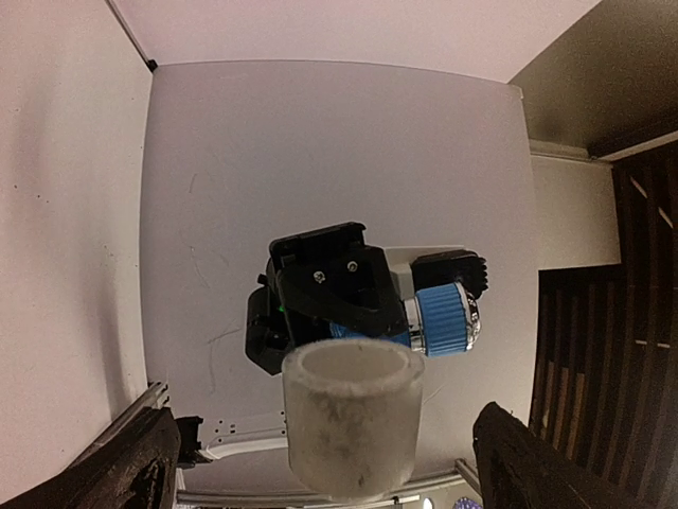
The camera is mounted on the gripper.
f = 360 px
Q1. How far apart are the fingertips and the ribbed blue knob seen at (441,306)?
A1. 100 mm

